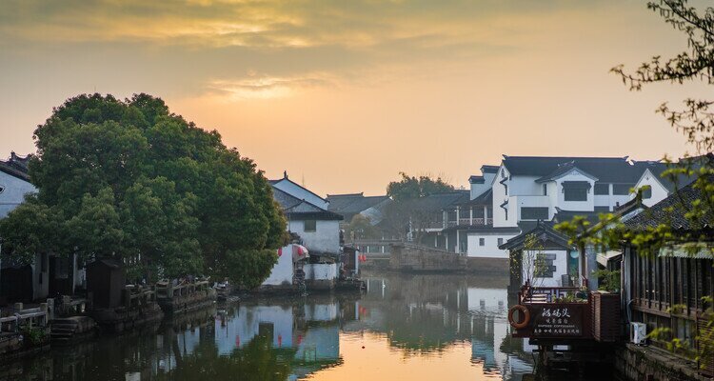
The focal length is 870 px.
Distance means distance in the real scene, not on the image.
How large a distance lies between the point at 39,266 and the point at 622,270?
27.1 meters

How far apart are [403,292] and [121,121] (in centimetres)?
2881

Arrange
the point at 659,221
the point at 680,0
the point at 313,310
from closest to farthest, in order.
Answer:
the point at 680,0 < the point at 659,221 < the point at 313,310

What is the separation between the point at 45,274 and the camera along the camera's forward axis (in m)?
41.5

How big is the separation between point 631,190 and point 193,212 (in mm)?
34362

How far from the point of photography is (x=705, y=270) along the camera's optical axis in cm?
1934

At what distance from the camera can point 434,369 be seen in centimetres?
2855

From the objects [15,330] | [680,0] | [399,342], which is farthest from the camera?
[399,342]

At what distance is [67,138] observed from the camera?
120ft

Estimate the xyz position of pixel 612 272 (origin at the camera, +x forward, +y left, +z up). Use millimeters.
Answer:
(27766, -8113, -2614)

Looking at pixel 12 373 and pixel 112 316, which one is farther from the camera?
pixel 112 316

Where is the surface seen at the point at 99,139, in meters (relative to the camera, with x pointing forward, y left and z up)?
(37.25, 10.97, 2.17)

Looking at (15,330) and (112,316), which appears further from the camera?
(112,316)

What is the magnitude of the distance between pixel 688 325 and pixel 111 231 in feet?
76.1

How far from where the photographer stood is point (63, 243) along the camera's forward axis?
116 feet

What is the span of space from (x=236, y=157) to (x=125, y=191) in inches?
443

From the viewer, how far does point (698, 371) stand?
18.2 meters

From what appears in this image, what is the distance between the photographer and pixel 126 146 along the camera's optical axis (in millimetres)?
37719

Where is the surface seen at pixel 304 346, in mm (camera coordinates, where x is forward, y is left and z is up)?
(34188, 2065, -6083)

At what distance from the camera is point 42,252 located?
40094 mm

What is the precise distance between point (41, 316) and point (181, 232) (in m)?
8.98

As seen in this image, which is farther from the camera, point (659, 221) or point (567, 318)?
point (567, 318)

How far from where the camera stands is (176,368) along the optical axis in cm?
2886
